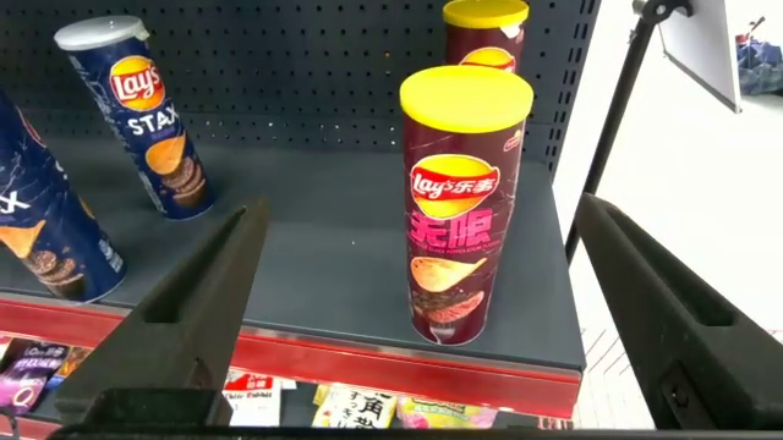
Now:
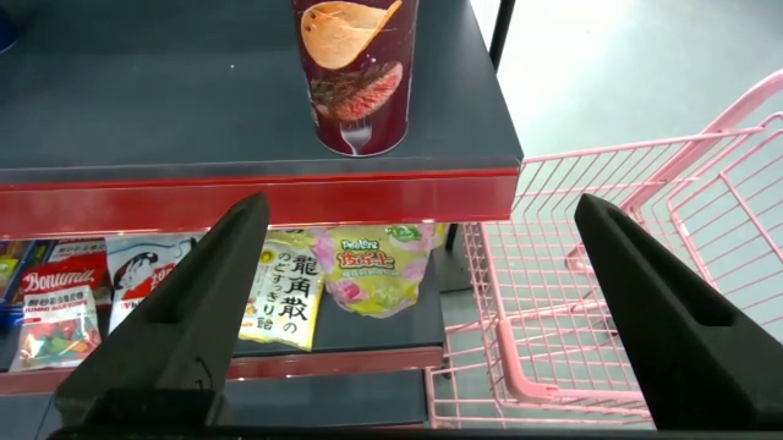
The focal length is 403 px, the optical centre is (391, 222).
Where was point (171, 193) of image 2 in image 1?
[296, 350]
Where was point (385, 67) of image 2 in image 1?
[470, 294]
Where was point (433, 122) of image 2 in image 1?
[508, 320]
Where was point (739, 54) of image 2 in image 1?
out of view
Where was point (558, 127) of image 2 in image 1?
hidden
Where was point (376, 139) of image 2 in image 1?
[456, 336]
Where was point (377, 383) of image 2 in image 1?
out of view
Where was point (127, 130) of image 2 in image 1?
[273, 290]
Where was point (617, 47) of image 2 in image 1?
[730, 184]
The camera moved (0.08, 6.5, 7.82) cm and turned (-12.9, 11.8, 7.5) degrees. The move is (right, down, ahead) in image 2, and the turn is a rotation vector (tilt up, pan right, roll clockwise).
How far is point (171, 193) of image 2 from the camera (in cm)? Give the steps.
In image 1: (296, 350)
Lens distortion: small
Corrected for the turn = (296, 350) rotated by (12.9, -11.8, -7.5) degrees = (222, 277)
Parallax in y = 277 - 193 = 84 px
Pixels from centre = 277 - 222 = 55 px
Depth = (focal length * move down - pixels from centre * move ahead) / parallax = (403 * 6.5 - 55 * 7.82) / 84 = (2619.5 - 430.1) / 84 = 2189.4 / 84 = 26.1 cm
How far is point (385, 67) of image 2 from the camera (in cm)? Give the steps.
In image 1: (470, 294)
Lens distortion: small
Corrected for the turn = (470, 294) rotated by (12.9, -11.8, -7.5) degrees = (388, 197)
Parallax in y = 197 - 67 = 130 px
Pixels from centre = 197 - 222 = -25 px
Depth = (focal length * move down - pixels from centre * move ahead) / parallax = (403 * 6.5 - (-25) * 7.82) / 130 = (2619.5 - (-195.5)) / 130 = 2815 / 130 = 21.7 cm
